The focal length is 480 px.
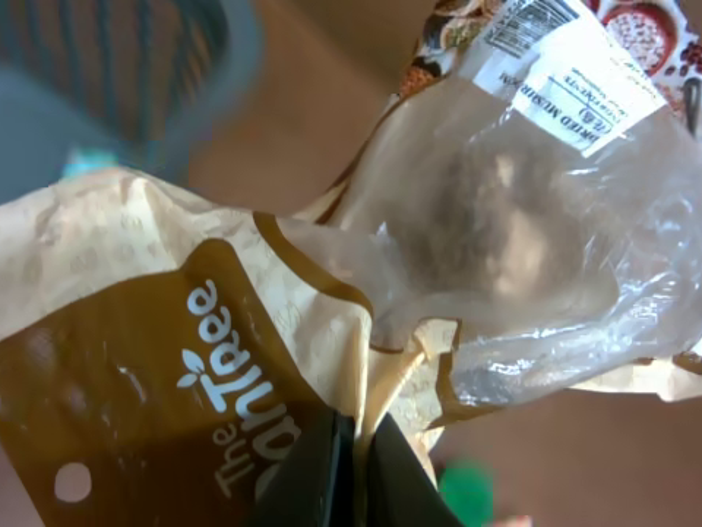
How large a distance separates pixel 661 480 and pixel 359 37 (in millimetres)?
739

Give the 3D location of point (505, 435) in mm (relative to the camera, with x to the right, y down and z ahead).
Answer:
(190, 212, 582)

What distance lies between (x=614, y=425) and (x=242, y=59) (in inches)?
25.86

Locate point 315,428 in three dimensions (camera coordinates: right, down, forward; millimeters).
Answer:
(-6, 28, 82)

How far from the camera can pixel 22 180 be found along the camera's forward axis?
43.9 centimetres

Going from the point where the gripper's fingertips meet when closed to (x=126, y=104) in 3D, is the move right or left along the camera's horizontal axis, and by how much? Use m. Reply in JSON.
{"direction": "left", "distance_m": 0.201}

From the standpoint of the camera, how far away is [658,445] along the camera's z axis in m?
0.659

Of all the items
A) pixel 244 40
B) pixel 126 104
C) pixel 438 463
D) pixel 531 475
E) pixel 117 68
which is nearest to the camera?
pixel 244 40

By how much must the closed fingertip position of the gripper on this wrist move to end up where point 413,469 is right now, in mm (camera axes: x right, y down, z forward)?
(9, -4, -27)

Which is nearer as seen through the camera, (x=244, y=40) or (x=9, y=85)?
(x=244, y=40)

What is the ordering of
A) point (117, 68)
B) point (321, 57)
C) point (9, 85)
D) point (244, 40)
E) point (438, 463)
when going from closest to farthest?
point (244, 40) < point (117, 68) < point (9, 85) < point (438, 463) < point (321, 57)

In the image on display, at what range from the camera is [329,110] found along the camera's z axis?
619mm

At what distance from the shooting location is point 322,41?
0.643 meters

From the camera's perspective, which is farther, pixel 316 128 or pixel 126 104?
pixel 316 128

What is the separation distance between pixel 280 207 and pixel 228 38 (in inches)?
11.77

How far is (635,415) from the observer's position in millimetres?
659

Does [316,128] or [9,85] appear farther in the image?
[316,128]

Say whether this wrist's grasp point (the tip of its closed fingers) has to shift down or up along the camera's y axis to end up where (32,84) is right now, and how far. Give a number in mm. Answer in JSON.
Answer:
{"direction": "up", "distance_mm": 208}

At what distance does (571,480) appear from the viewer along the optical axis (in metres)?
0.596

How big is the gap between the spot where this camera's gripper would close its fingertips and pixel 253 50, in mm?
243

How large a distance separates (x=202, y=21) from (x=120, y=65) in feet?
0.457

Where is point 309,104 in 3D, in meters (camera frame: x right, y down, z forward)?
(-0.053, -0.204, 0.610)

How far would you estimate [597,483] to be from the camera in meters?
0.608

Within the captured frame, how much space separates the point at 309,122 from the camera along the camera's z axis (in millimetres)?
604

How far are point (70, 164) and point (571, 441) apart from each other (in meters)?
0.662

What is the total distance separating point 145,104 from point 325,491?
16.57 inches

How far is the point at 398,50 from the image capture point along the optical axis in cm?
63.8
